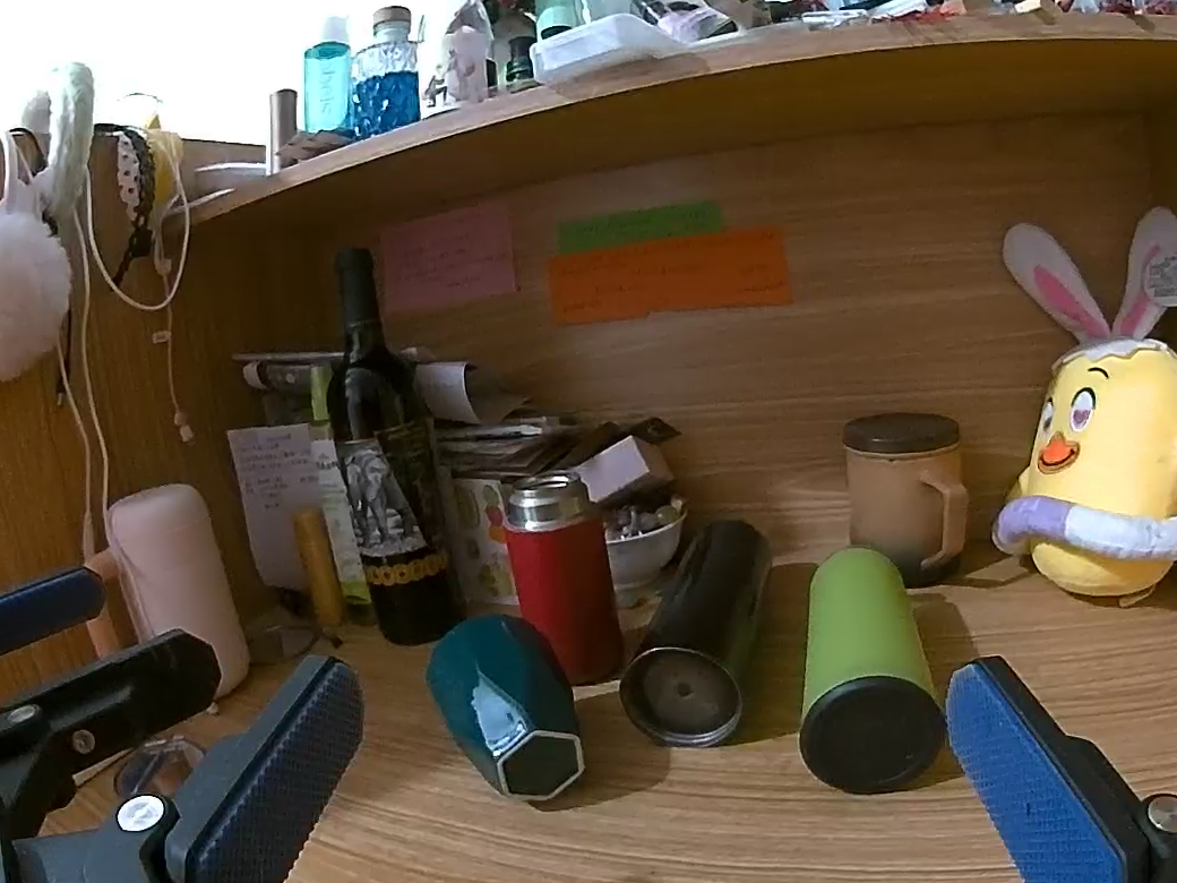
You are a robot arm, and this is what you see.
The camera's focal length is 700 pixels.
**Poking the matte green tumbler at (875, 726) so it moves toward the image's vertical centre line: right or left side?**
Right.

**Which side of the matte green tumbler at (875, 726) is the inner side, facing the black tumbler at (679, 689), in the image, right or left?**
Left.

